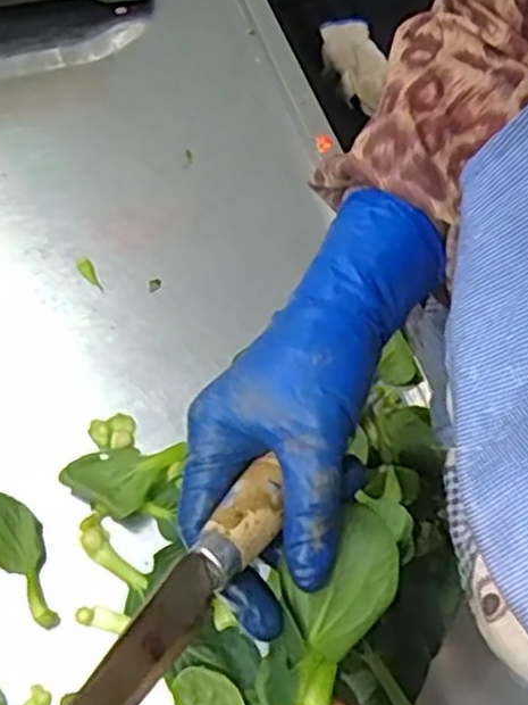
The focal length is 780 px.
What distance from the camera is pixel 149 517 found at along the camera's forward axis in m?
0.45

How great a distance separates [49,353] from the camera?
50.8cm

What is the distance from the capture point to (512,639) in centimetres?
33.9

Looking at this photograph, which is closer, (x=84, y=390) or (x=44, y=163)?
(x=84, y=390)

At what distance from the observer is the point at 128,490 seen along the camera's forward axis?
1.461 feet

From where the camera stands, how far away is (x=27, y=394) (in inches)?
19.34

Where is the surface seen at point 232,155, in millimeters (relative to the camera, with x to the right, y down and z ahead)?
(-25, -153, 593)

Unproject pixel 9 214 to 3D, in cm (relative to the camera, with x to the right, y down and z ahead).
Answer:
(-18.9, -10.3, 56.7)

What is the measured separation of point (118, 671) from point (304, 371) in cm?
11.9

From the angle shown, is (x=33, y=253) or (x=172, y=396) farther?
(x=33, y=253)

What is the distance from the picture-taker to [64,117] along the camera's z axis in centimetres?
64.7

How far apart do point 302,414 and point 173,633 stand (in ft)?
0.28

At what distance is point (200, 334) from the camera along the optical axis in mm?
505

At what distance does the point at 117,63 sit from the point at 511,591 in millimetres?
596

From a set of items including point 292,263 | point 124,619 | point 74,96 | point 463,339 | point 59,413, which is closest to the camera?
point 463,339

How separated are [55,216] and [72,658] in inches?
11.89

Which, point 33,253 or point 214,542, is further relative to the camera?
point 33,253

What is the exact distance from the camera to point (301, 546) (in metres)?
0.29

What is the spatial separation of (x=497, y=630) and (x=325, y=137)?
13.90 inches

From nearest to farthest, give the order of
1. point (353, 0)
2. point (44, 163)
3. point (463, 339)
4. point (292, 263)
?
point (463, 339)
point (292, 263)
point (44, 163)
point (353, 0)

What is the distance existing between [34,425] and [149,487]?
86 millimetres

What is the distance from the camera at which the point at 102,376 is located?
496mm

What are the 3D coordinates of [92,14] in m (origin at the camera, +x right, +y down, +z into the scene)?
(-0.157, -0.308, 0.681)
